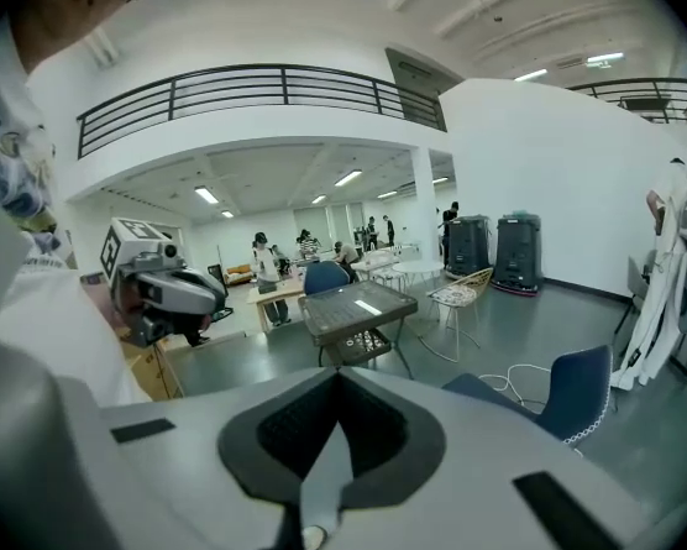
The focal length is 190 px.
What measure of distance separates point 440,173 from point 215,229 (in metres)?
7.397

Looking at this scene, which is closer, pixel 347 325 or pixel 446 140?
pixel 347 325

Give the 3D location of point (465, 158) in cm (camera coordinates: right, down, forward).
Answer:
(236.7, -227.8, 294.3)

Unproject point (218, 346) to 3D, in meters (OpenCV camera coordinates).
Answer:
(-1.736, 0.985, 2.202)

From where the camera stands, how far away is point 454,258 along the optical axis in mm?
3009

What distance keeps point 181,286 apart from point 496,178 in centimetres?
402.6

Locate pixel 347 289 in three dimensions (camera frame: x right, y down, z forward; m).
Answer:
(0.034, 0.116, 1.453)

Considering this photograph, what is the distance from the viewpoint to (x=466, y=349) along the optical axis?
143.0cm

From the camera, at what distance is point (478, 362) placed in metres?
1.232

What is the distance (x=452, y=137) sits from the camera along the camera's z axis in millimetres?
3025

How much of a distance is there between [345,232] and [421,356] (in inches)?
203.33

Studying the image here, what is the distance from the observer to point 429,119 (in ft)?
10.144

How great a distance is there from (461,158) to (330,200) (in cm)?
390.3

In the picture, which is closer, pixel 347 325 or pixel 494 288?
pixel 347 325

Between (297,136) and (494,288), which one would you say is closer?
(297,136)

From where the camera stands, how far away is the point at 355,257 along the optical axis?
479.8 centimetres

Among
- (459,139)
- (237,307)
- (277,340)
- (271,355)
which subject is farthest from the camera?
(237,307)

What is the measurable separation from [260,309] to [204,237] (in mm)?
4383

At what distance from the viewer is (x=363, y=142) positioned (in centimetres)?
258.5

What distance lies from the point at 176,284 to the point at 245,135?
2.590 m

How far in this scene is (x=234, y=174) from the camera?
10.551ft

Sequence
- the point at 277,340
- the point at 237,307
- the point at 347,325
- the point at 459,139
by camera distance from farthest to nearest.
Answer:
the point at 237,307 → the point at 459,139 → the point at 277,340 → the point at 347,325

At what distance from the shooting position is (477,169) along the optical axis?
2779 millimetres
